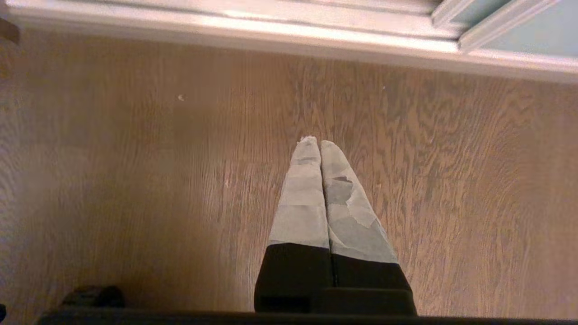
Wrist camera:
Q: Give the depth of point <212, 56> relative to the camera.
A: About 571 millimetres
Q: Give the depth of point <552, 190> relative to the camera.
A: About 603 millimetres
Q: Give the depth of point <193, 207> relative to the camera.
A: About 575 millimetres
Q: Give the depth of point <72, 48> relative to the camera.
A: About 561 millimetres
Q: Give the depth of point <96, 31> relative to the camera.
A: About 550 millimetres
